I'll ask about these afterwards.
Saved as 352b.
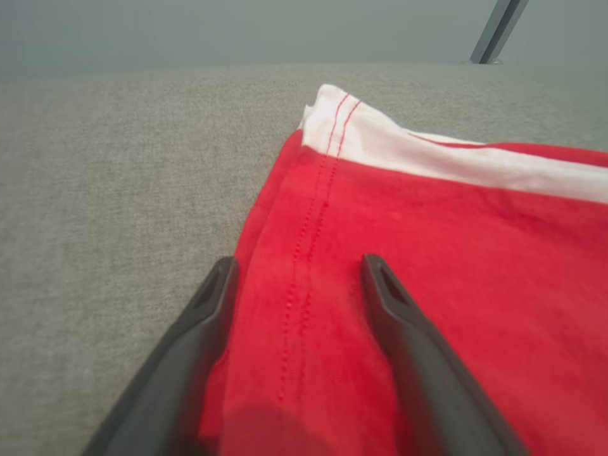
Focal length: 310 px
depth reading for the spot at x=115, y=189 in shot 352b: 115mm
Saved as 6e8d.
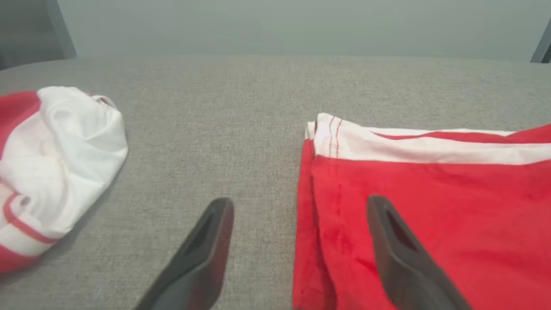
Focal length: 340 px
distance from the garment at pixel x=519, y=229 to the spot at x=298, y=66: 259mm
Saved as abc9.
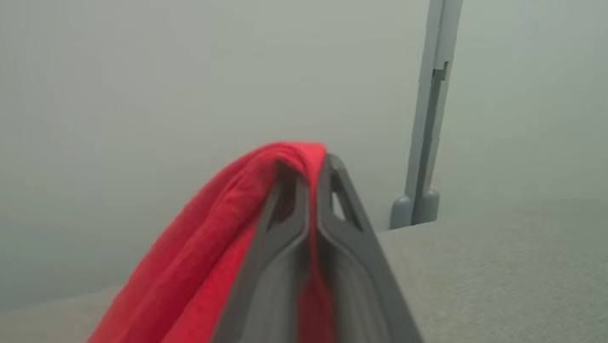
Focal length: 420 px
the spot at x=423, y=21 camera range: 674mm
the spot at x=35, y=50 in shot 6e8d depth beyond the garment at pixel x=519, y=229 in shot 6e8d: 1288mm
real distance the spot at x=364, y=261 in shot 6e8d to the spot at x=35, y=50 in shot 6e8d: 1718mm
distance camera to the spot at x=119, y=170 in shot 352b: 122mm
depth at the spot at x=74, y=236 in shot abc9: 612mm
